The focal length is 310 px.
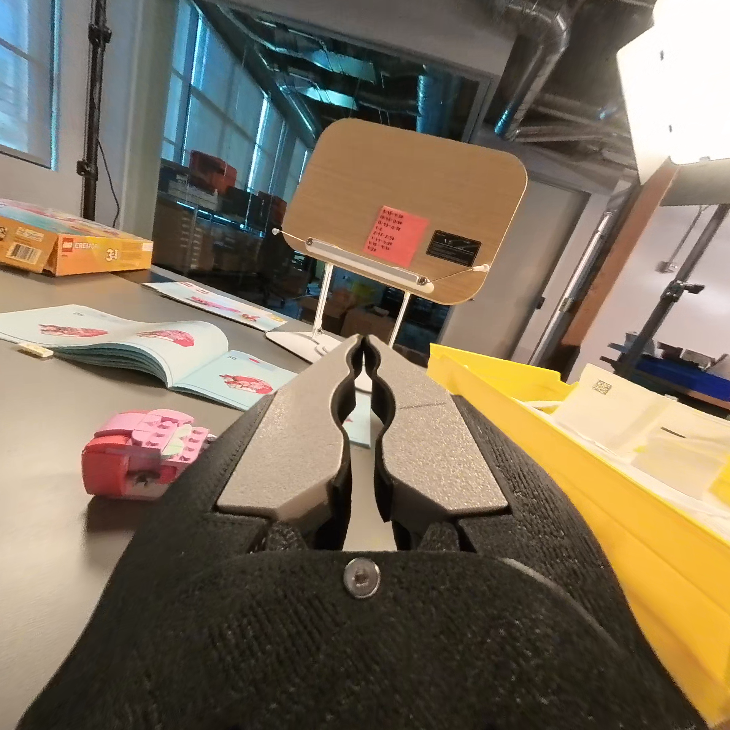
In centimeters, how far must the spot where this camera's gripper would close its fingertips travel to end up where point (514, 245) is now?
426.8

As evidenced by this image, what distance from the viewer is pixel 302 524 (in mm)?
69

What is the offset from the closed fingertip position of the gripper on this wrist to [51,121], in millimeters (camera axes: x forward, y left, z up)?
(2382, 2595, 2005)

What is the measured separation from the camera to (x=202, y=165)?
139.19 inches

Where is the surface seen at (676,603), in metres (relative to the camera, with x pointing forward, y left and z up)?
(0.136, -0.138, -0.106)

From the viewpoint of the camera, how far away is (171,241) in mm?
3428

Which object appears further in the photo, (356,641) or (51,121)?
(51,121)

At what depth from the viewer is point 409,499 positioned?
0.068m

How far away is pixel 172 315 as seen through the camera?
1.531ft

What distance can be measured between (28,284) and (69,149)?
3570mm

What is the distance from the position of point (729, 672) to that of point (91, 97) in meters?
1.332

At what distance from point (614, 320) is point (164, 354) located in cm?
522.2

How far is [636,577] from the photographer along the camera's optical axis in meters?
0.151

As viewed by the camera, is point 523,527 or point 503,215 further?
point 503,215

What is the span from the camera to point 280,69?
3.697m

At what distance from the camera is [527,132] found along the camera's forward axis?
297.0cm

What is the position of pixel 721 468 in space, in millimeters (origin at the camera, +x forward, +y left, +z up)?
(223, -259, -76)

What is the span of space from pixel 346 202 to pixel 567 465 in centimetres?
47.3

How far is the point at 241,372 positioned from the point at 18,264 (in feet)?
1.165

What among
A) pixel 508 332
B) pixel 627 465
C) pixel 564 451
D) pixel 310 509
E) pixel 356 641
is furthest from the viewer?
pixel 508 332

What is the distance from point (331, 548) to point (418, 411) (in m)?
0.140

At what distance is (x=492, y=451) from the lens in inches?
3.03

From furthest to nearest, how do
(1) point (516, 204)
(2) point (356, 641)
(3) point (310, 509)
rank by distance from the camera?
(1) point (516, 204), (3) point (310, 509), (2) point (356, 641)

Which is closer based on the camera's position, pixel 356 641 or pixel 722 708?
pixel 356 641

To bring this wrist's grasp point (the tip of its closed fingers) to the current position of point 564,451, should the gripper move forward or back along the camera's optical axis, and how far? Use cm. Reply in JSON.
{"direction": "forward", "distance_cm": 3.9}

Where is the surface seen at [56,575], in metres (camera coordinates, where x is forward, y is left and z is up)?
(0.130, 0.131, -0.089)

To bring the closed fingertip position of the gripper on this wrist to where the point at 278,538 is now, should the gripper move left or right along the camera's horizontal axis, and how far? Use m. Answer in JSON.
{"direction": "left", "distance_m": 0.016}
